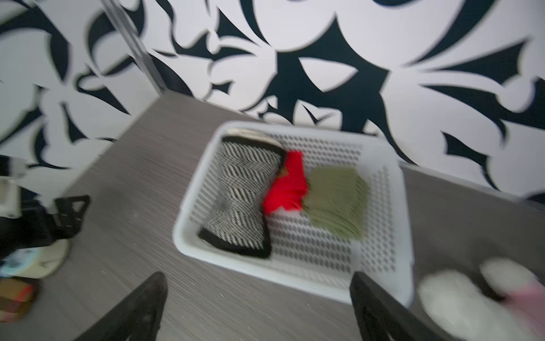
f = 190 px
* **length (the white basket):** 37.5 cm
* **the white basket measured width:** 26.7 cm
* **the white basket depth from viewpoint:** 35.5 cm
